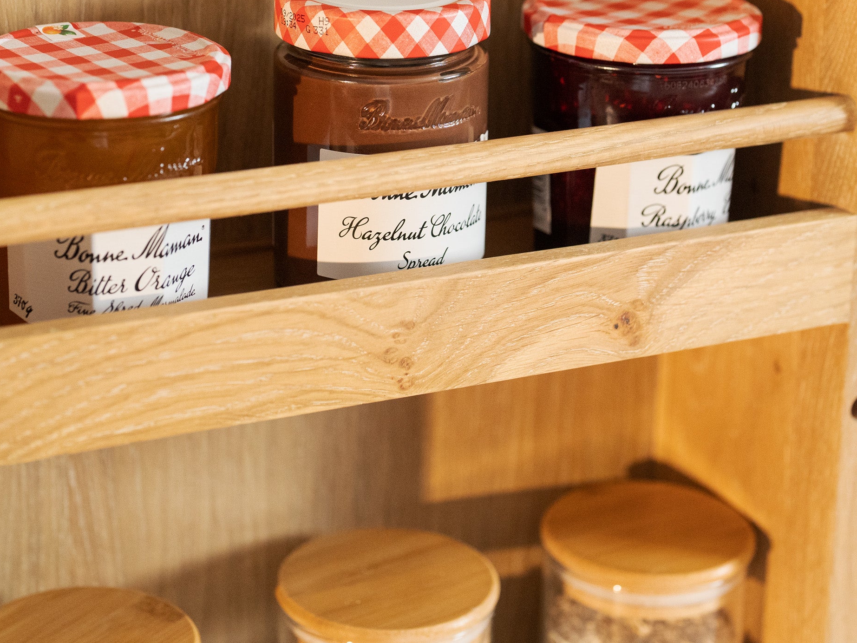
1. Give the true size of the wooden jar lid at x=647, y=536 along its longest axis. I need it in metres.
0.085 meters
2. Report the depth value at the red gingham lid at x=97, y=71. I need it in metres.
0.605 meters
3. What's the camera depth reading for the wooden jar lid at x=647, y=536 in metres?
0.754 meters
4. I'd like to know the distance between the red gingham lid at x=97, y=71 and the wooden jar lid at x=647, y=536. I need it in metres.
0.305 meters
